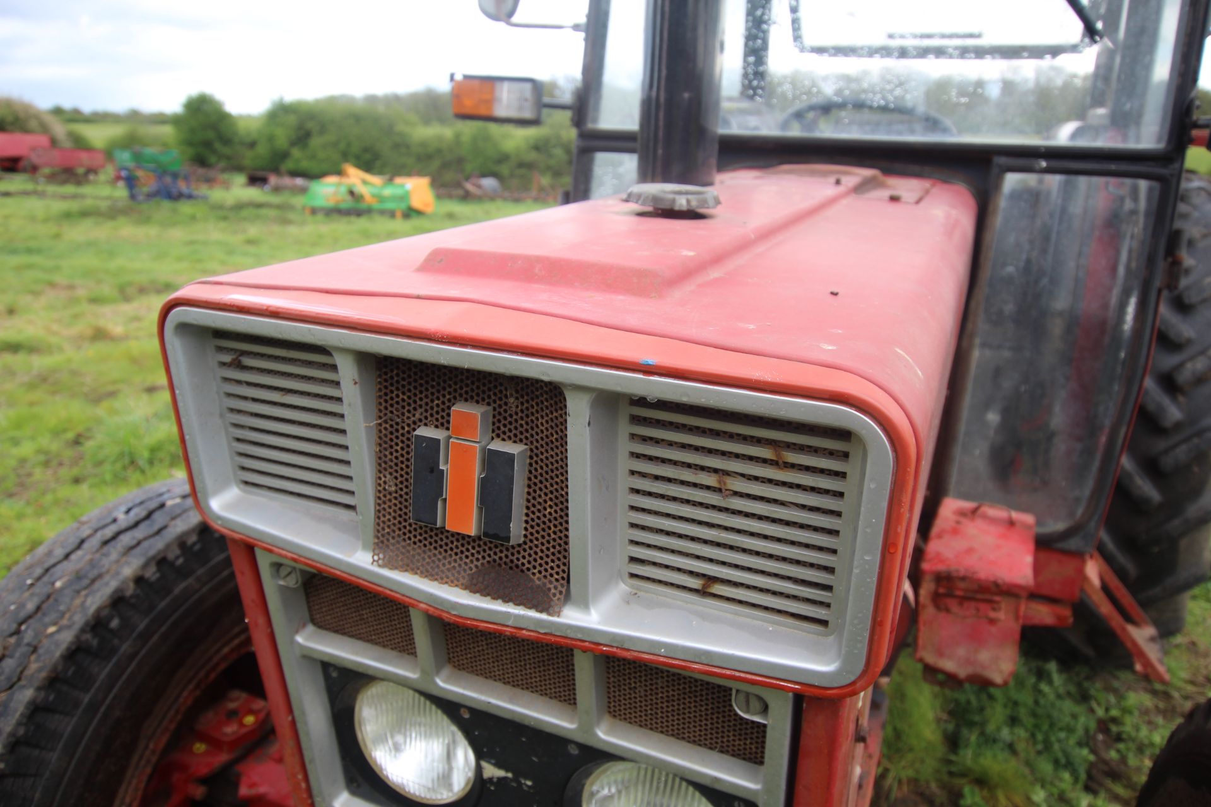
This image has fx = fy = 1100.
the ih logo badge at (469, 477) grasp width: 4.0 inches
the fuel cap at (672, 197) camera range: 45.7 inches
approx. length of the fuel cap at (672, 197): 4.0 inches
